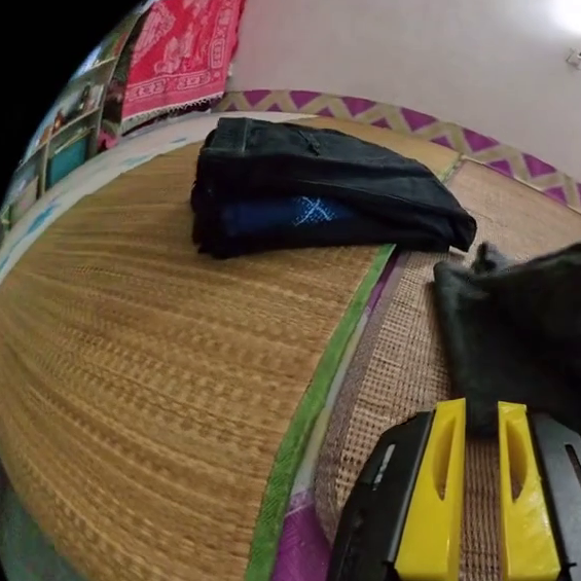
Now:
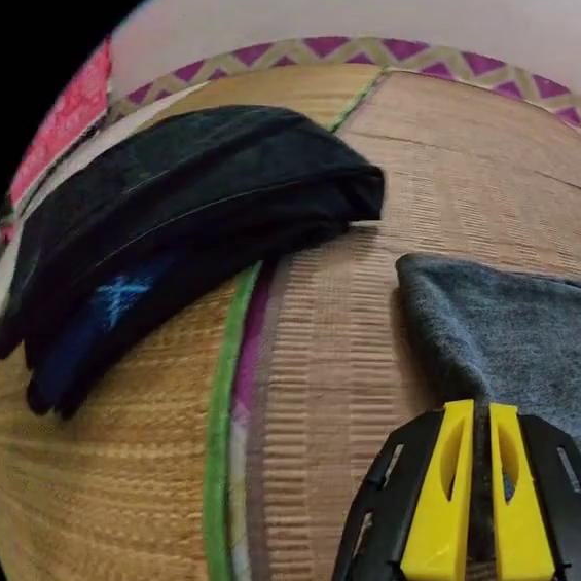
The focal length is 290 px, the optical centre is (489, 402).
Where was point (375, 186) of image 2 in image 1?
[471, 229]
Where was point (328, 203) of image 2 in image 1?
[442, 228]
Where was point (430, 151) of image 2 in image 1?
[496, 225]
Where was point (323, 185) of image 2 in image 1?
[441, 217]
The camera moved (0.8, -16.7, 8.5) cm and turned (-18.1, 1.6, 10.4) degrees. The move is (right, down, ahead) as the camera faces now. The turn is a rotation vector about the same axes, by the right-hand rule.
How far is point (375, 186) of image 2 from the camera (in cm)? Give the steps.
Same point in image 1: (471, 229)
Lens distortion: too large to triangulate
Depth ≈ 22.0 cm
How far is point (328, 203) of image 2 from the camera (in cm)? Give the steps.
Same point in image 1: (442, 228)
Lens distortion: too large to triangulate
Depth ≈ 19.4 cm
